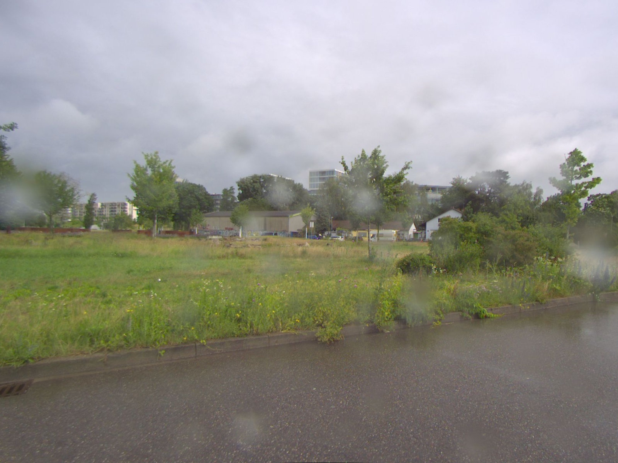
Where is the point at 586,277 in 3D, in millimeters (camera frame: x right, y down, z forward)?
(7775, 1227, 10274)

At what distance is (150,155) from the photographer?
29.8 m

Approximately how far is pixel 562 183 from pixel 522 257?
683 cm

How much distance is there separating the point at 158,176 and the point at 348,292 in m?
27.5

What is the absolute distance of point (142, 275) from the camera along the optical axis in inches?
437

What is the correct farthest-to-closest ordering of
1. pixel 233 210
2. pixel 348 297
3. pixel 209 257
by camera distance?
pixel 233 210 → pixel 209 257 → pixel 348 297

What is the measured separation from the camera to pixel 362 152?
59.3 feet

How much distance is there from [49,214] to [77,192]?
12.8ft

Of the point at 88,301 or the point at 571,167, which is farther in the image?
the point at 571,167

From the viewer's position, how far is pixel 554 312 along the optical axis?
938 centimetres

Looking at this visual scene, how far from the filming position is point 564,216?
17073mm

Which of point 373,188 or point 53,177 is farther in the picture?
point 53,177

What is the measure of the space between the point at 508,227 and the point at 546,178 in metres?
5.16

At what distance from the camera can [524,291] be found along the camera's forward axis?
343 inches

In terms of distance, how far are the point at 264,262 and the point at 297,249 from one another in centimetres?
613

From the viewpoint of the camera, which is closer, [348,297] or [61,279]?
[348,297]

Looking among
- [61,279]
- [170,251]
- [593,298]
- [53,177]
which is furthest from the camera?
[53,177]

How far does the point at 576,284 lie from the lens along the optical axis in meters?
9.91

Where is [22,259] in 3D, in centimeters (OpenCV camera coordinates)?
(-1010, 95, 1396)

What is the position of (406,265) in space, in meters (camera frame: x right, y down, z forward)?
(3.16, 1.04, 12.10)

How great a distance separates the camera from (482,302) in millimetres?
7971

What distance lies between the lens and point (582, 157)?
17.0 meters

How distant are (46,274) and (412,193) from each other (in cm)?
1396
